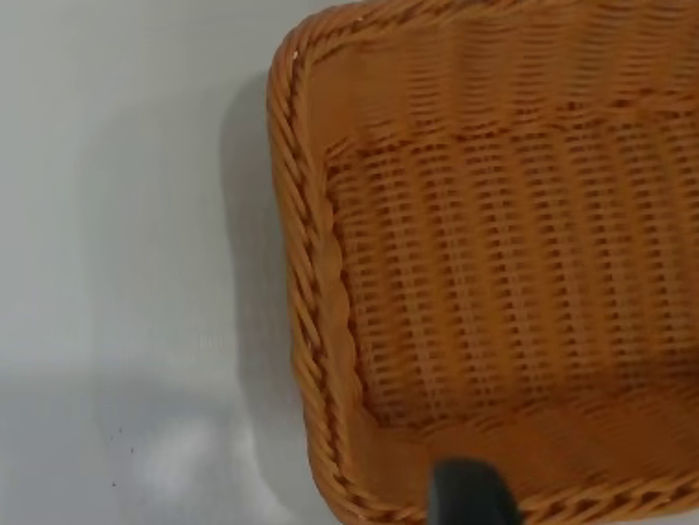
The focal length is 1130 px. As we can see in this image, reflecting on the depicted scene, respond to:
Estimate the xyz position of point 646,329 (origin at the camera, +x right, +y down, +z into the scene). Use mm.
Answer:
(133, 31, 522)

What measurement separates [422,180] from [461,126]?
3.0cm

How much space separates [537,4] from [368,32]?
69 mm

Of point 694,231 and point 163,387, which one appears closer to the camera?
point 163,387

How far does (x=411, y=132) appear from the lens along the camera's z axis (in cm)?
51.0

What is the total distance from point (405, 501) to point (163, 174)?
0.605 ft

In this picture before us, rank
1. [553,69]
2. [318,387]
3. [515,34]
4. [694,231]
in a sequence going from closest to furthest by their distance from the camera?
[318,387], [515,34], [553,69], [694,231]

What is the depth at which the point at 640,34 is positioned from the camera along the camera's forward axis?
0.490 m

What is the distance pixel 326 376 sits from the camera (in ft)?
1.337

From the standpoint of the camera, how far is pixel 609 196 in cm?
52.8

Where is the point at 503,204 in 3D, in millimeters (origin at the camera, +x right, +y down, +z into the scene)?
(69, -26, 518)

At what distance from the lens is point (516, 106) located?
1.688ft

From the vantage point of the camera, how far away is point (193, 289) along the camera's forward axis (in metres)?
0.494

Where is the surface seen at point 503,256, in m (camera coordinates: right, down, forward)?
(0.069, -0.003, 0.512)

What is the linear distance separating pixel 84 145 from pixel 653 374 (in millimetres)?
274

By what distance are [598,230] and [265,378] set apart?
6.52 inches

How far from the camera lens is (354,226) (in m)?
0.500

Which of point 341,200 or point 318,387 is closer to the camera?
point 318,387

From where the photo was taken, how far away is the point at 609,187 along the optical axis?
1.734 feet

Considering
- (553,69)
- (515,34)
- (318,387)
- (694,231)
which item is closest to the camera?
(318,387)

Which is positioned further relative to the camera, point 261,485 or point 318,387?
point 261,485

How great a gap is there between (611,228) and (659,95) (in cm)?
6.6

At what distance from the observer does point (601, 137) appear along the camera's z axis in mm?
532
